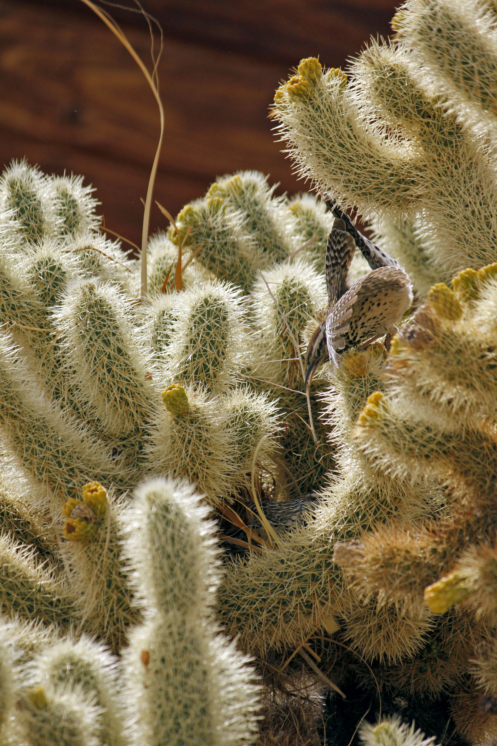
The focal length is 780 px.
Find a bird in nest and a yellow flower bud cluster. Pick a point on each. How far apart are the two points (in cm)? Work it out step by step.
Bird in nest: at (358, 298), depth: about 56.6 cm
Yellow flower bud cluster: at (85, 513), depth: about 53.5 cm
Offset across the image: about 24.4 cm
Depth offset = 56.6 - 53.5 = 3.1 cm
Distance = sqrt(offset across the image^2 + depth offset^2) = sqrt(24.4^2 + 3.1^2) = 24.6 cm
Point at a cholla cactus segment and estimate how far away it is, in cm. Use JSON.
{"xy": [344, 147], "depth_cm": 63.6}
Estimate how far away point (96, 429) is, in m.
0.65
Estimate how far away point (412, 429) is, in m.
0.49
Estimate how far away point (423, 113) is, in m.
0.63
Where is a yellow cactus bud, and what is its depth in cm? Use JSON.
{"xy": [446, 593], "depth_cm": 43.8}
